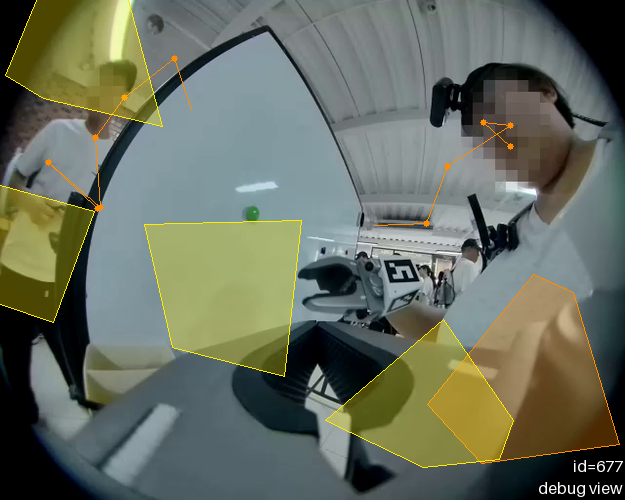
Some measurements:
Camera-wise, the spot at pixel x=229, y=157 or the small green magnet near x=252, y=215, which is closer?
Going with the spot at pixel x=229, y=157.
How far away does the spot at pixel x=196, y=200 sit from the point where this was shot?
7.1 in, roughly.
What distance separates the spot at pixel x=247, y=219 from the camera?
10.5 in, roughly.
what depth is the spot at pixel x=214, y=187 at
The camera is 7.9 in from the spot at pixel x=214, y=187.
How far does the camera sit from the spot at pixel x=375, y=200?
Roughly 119.4 in from the viewpoint.
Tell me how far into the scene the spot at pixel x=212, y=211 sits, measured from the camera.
Roughly 8.1 in from the viewpoint.
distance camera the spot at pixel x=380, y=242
It's roughly 213.7 in from the lens.
